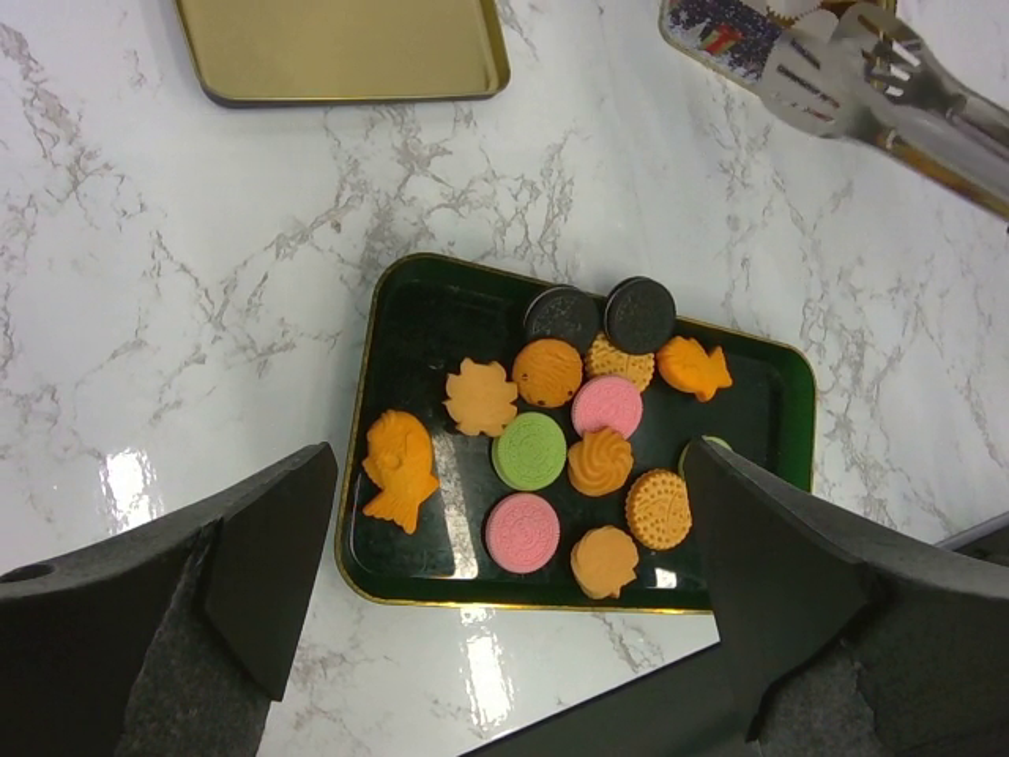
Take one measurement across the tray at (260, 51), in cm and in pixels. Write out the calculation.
Actual size ≈ 17.4 cm
Edges: (191, 52), (505, 52)
Apparent size = 505 − 191 = 314 px
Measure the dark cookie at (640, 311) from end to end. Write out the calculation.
Actual size ≈ 4.6 cm
Edges: (640, 276), (640, 354)
Apparent size = 354 − 276 = 78 px
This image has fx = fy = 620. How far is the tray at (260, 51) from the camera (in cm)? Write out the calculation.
Depth = focal length × actual size / apparent size = 620 × 17.4 / 314 = 34.4 cm
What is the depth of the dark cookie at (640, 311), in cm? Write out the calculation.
Depth = focal length × actual size / apparent size = 620 × 4.6 / 78 = 36.6 cm
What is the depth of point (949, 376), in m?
0.534
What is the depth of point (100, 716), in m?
0.067
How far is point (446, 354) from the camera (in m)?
0.350
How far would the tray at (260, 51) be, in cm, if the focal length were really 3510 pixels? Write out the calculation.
Depth = focal length × actual size / apparent size = 3510 × 17.4 / 314 = 194.5 cm
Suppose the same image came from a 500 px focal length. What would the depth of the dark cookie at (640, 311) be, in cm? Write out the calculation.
Depth = focal length × actual size / apparent size = 500 × 4.6 / 78 = 29.5 cm
